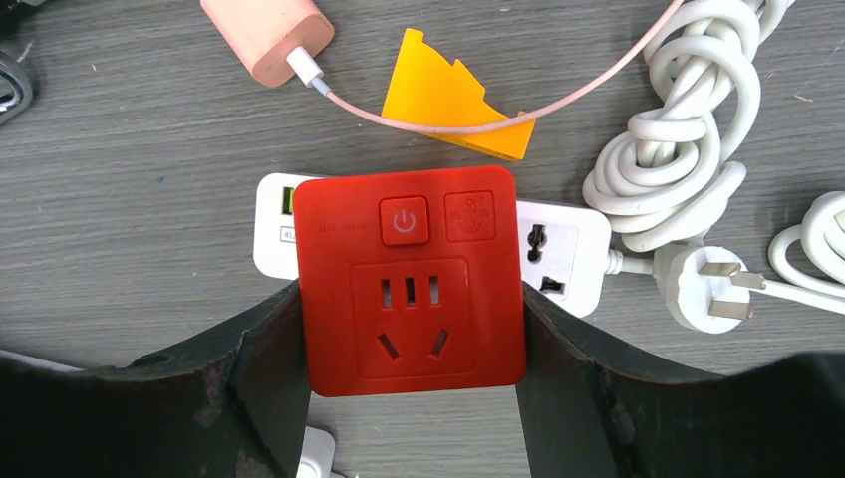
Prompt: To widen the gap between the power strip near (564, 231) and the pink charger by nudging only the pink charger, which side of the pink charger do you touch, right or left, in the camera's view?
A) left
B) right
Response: B)

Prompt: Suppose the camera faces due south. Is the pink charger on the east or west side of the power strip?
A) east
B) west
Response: A)

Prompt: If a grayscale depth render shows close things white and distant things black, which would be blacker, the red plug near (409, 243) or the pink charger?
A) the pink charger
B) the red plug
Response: A)

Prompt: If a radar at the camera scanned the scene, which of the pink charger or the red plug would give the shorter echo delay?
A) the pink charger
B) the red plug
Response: B)

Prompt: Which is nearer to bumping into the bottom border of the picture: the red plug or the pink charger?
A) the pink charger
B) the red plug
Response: B)

